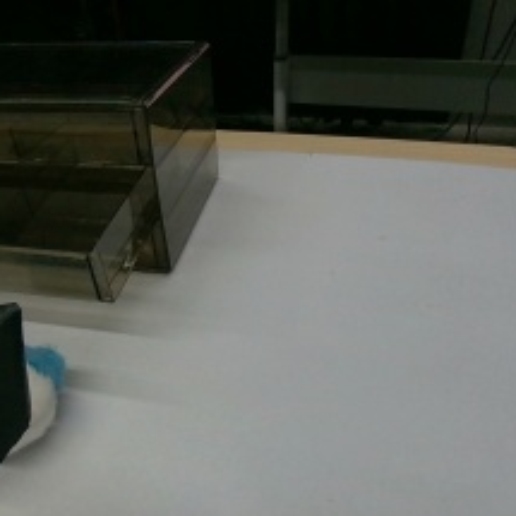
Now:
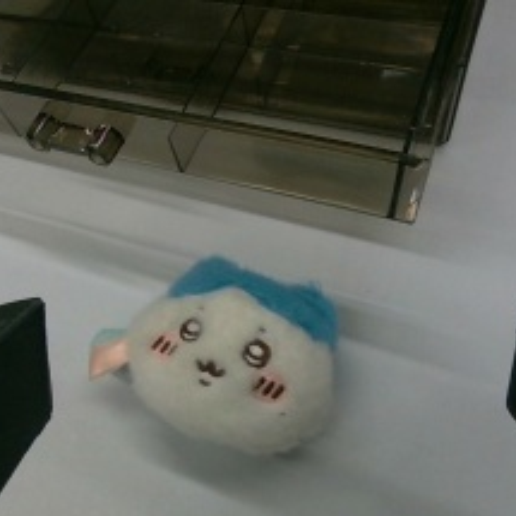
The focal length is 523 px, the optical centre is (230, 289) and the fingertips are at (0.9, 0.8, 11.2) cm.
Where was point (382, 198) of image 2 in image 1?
[90, 286]
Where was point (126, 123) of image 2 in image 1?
out of view
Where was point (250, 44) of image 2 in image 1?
[34, 214]
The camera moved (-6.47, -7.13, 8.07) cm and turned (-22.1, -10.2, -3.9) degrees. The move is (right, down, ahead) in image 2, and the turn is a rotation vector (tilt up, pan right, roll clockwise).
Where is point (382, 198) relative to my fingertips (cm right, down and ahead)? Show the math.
Same point in image 1: (90, 286)
Lens distortion: small
Without the rotation = (90, 286) rotated by (22.1, 10.2, 3.9) degrees = (188, 69)
Parallax in x = 188 - 382 = -194 px
Pixels from centre = 188 - 230 = -42 px
Depth = (focal length · move right - pixels from centre · move ahead) / parallax = (523 · (-6.47) - (-42) · 8.07) / (-194) = (-3383.81 - (-338.94)) / (-194) = -3044.87 / (-194) = 15.7 cm
Right of the camera = (x - centre x) · depth / focal length = (382 - 230) · 15.7 / 523 = 4.6 cm
Down from the camera = (y - centre y) · depth / focal length = (198 - 289) · 15.7 / 523 = -2.7 cm
From the fingertips = (right, down, depth) - fingertips = (4.6, -2.7, 15.7) - (0.9, 0.8, 11.2) = (3.7, -3.5, 4.5) cm
Between the fingers? no
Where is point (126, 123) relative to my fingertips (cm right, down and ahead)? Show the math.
Same point in image 1: out of view, so can't triangulate
Depth by eye ≈ 16.7 cm
Right of the camera = (x - centre x) · depth / focal length = (126 - 230) · 16.7 / 523 = -3.3 cm
Down from the camera = (y - centre y) · depth / focal length = (123 - 289) · 16.7 / 523 = -5.3 cm
From the fingertips = (right, down, depth) - fingertips = (-3.3, -5.3, 16.7) - (0.9, 0.8, 11.2) = (-4.2, -6.1, 5.5) cm
Between the fingers? no
